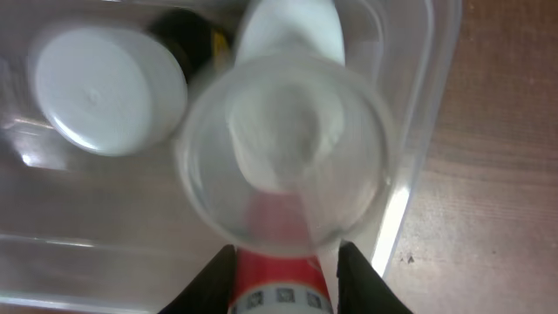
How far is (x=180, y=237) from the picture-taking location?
220mm

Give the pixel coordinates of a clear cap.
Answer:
[283, 153]

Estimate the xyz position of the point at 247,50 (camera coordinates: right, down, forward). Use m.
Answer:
(-0.008, -0.028, 0.074)

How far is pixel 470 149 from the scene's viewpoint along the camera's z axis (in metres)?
0.187

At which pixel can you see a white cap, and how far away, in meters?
[107, 90], 0.065 meters

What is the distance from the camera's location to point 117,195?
20.9 centimetres

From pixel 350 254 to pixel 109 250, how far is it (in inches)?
8.62

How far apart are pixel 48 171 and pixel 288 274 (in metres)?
0.212

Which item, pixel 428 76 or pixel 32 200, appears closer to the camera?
pixel 428 76

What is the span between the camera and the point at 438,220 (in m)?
0.206

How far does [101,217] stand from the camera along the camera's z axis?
21.6cm

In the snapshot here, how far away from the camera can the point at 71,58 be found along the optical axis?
0.205 feet

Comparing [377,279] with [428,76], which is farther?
[428,76]

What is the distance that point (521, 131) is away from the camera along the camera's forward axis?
18.2 centimetres

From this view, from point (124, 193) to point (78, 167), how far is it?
0.036 m

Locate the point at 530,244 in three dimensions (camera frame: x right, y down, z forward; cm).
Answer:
(19.1, 6.7, 21.1)

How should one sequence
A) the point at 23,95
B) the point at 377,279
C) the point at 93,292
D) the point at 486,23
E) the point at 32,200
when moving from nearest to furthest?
the point at 377,279, the point at 486,23, the point at 23,95, the point at 32,200, the point at 93,292

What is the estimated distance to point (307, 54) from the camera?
0.228 ft

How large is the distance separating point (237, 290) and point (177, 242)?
0.530ft
